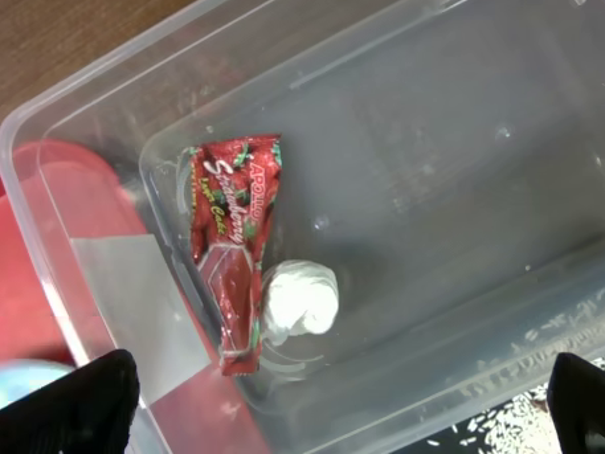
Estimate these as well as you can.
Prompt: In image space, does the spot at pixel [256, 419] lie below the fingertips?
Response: yes

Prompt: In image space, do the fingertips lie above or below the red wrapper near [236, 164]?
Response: below

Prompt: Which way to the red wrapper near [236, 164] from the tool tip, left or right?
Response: left

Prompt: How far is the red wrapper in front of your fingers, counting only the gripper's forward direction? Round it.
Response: 7 inches

